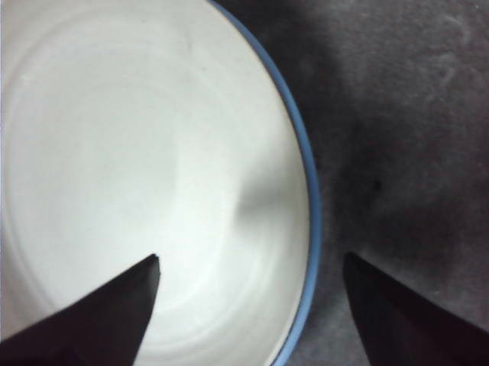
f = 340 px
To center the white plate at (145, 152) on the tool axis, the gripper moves 5.2cm to the left and 2.4cm up.
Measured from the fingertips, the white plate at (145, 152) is 8.2cm away.
